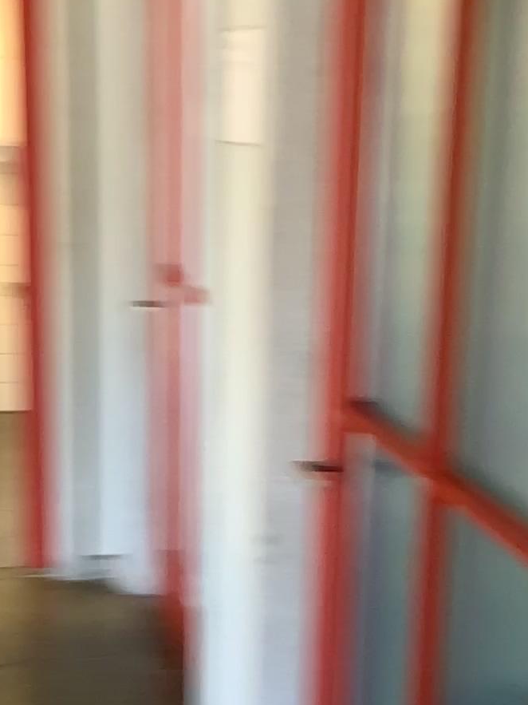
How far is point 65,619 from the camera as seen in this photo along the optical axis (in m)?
3.90

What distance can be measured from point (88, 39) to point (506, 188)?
1.80m

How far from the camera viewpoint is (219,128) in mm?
2419

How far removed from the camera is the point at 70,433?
421 cm

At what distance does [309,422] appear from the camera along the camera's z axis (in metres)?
2.12

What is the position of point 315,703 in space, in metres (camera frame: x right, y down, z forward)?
(0.09, 0.58, 2.09)

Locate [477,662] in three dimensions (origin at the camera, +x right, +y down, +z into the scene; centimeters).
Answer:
(44, 64, 258)

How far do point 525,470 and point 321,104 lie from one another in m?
1.05

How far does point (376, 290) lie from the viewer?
2211mm

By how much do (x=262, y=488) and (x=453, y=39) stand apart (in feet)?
3.17

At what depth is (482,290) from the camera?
267 centimetres

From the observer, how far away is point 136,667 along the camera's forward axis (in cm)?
357

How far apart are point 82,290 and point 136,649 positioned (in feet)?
3.87

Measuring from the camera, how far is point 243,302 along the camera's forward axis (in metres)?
2.29

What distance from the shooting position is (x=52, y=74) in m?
3.98

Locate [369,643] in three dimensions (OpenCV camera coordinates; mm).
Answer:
(176, 484, 2088)
